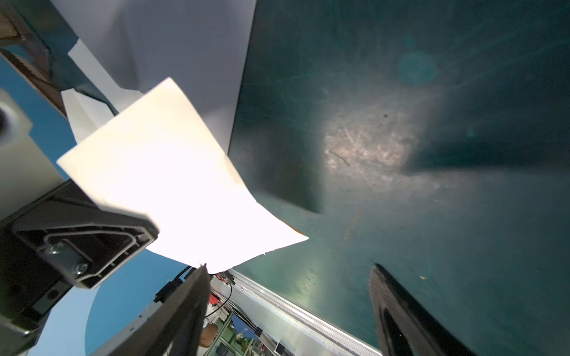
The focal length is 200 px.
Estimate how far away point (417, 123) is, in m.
0.088
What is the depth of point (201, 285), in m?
0.087
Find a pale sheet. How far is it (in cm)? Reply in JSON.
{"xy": [153, 167], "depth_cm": 11.1}
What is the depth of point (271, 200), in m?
0.190
